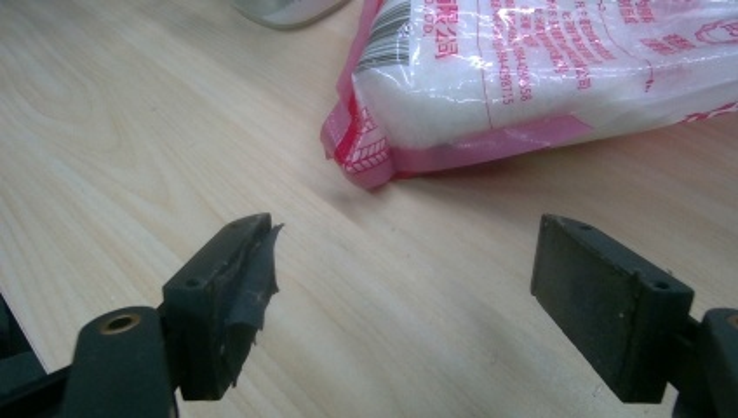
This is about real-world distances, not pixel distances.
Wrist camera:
Between the point at (641,220) and the point at (669,155), the distance is 3.7 centimeters.
The distance from the camera to the point at (484,23) is 12.9 centimeters.
Between the point at (669,155) and the point at (644,37), the one that comes first in depth is the point at (644,37).
The point at (488,333) has a depth from the camera of 12.0 centimeters.
Relative to the camera, the point at (620,87) sits at a depth of 10.6 centimeters.
